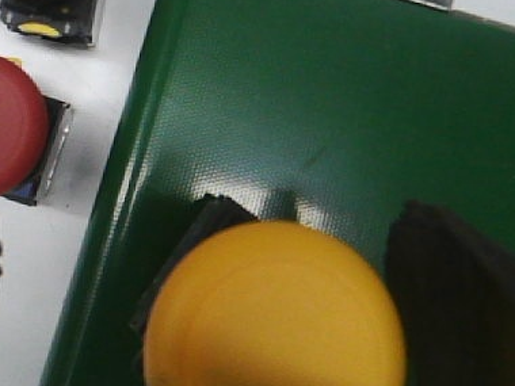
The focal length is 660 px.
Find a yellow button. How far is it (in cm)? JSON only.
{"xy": [274, 352], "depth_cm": 9.3}
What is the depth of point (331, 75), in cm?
17.9
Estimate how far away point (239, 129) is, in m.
0.175
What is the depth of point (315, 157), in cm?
17.6
